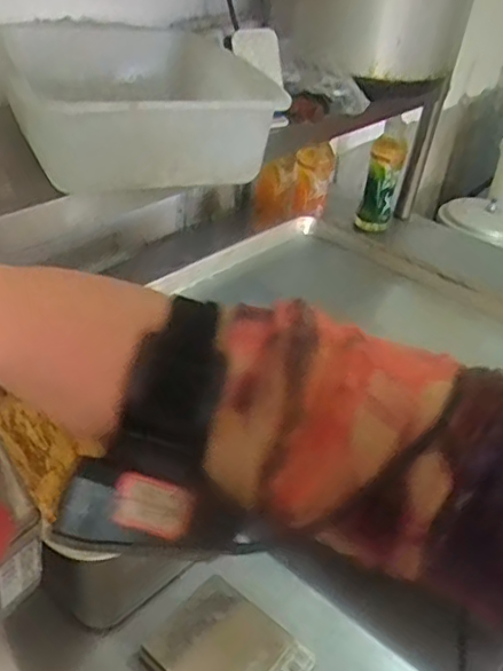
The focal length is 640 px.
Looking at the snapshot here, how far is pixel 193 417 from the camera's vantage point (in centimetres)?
24.3

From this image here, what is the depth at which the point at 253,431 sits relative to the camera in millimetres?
242

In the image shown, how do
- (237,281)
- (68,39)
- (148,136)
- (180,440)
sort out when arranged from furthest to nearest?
(237,281), (68,39), (148,136), (180,440)

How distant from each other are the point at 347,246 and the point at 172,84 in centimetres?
36.4

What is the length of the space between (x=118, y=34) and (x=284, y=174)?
16.33 inches

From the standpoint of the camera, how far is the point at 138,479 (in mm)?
243

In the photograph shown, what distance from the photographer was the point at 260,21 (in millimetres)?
1036

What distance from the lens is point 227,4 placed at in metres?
1.012

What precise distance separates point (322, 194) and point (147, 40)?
0.442 meters

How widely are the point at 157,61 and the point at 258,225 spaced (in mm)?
451

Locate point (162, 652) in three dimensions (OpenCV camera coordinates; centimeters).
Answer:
(-7.8, 27.8, 55.8)

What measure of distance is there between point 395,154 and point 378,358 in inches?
42.03

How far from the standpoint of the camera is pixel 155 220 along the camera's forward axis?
1211 millimetres

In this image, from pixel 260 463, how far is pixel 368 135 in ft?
4.232

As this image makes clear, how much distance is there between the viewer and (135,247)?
1.191m

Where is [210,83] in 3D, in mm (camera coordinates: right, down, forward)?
(-50, -303, 774)

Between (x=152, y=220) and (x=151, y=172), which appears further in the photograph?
(x=152, y=220)

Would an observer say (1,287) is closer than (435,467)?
Yes

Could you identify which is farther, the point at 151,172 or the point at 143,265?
the point at 143,265

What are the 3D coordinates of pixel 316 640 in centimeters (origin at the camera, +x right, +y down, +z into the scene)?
(6.0, 28.0, 58.6)

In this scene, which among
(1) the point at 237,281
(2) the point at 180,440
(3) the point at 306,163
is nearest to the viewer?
(2) the point at 180,440

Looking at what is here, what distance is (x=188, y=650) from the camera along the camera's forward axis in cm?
56.1

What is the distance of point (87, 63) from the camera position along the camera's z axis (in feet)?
2.834
